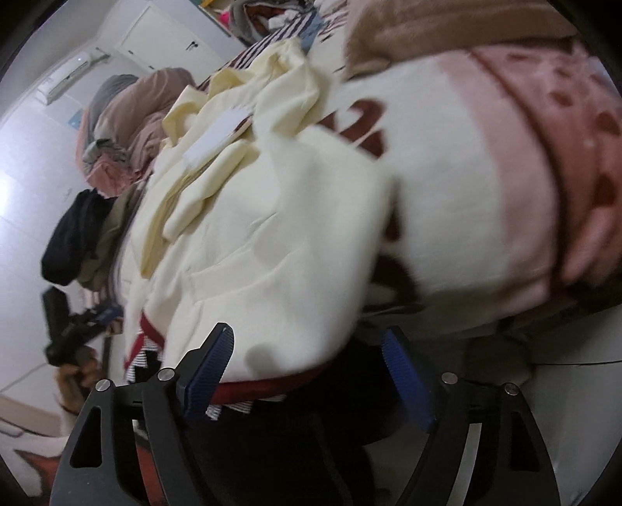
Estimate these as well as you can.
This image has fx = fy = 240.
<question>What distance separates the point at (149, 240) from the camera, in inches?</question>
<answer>Around 8.6in</answer>
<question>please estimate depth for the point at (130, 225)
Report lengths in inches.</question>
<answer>Around 16.1in</answer>
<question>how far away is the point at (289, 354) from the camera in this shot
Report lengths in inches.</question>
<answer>Around 4.3in</answer>
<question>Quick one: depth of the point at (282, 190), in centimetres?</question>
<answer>Around 12.2cm</answer>
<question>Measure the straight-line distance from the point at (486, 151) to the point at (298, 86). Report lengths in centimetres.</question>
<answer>Around 16.0cm</answer>
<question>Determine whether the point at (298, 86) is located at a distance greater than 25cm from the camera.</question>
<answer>Nope</answer>
